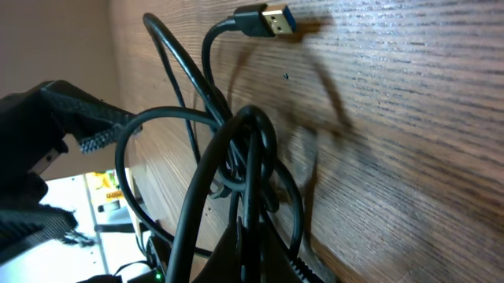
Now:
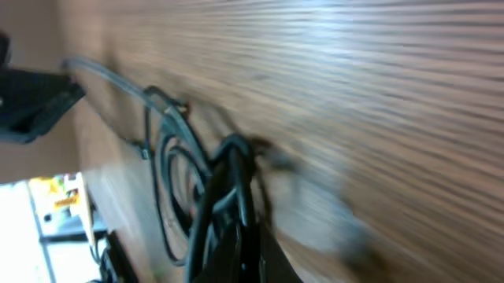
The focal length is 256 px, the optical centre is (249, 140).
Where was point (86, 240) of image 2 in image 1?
[133, 230]
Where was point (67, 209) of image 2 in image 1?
[117, 201]
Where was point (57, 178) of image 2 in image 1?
[109, 173]
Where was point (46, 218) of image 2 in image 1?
[100, 209]
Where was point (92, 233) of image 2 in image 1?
[138, 224]
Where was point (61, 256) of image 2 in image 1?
[112, 244]
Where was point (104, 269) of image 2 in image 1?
[149, 255]
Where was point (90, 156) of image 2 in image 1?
[137, 152]
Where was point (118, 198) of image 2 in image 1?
[161, 191]
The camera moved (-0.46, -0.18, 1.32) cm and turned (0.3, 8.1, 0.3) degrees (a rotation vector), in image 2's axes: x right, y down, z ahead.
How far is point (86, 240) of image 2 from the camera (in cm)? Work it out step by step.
Same point in image 1: (133, 230)
Lens distortion: small
Corrected for the turn = (133, 230) rotated by (-0.3, -8.1, -0.3) degrees = (86, 240)
Shift in x = 86 - 86 = 0 px, too small to triangulate
Depth by eye ≈ 212.5 cm
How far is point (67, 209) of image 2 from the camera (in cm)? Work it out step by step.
Same point in image 1: (117, 201)
Lens distortion: small
Corrected for the turn = (117, 201) rotated by (-0.3, -8.1, -0.3) degrees = (67, 209)
Shift in x = 67 - 67 = 0 px, too small to triangulate
Depth by eye ≈ 195.7 cm
